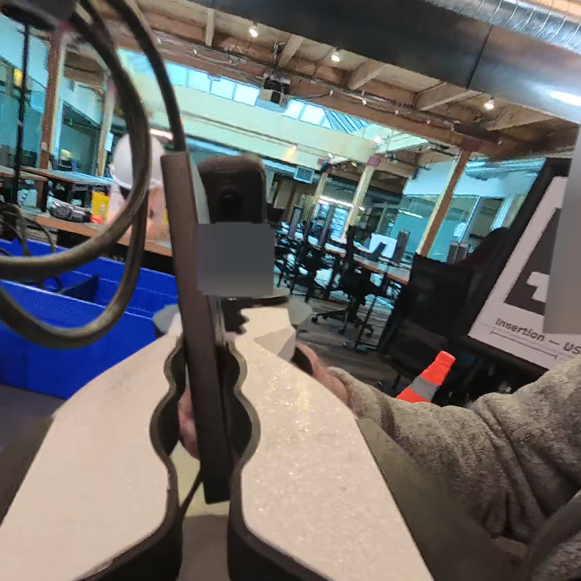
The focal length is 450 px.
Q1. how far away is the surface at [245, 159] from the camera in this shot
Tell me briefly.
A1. Close to 0.285 metres.

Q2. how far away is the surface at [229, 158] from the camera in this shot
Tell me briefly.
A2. Close to 0.282 metres.

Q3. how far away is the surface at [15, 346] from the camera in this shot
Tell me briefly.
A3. Close to 0.355 metres.

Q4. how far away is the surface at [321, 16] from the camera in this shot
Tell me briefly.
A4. Close to 4.220 metres.

